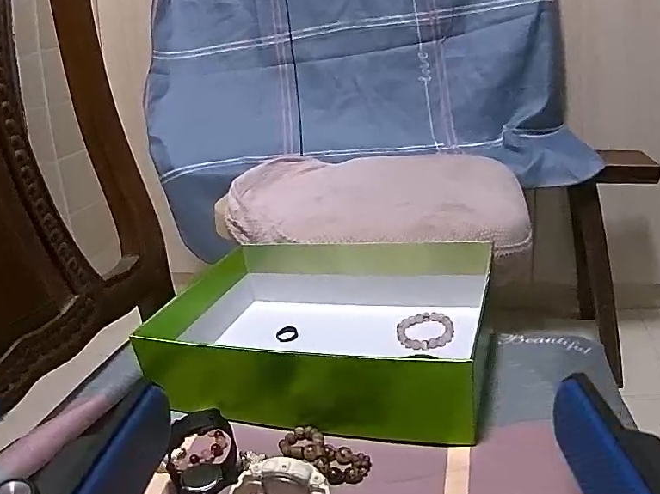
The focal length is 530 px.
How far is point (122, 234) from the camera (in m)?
0.49
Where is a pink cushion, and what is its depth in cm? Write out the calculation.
Position in the image: (374, 207)
Edges: (227, 192), (527, 208)
Size in the image = sqrt((527 - 227)^2 + (208 - 192)^2) = 300 px
Real size ≈ 38.1 cm
Distance from the camera = focal length * real size / size in the image = 530 * 38.1 / 300 = 67.3 cm
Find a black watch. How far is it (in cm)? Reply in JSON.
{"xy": [202, 456], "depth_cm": 35.3}
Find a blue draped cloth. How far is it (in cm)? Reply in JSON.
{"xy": [357, 27], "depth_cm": 109.9}
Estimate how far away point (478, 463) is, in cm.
32.4
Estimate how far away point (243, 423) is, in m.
0.39
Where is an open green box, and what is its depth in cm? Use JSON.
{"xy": [314, 383], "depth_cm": 35.4}
